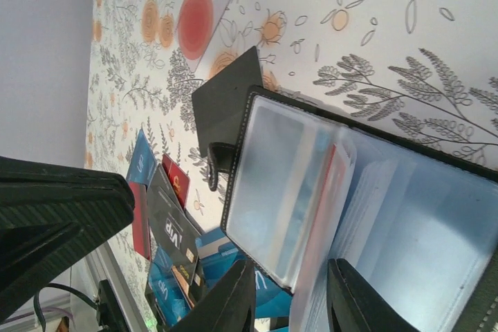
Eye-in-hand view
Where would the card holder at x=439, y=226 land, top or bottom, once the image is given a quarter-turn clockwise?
Bottom

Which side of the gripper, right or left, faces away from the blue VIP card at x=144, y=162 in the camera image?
Right

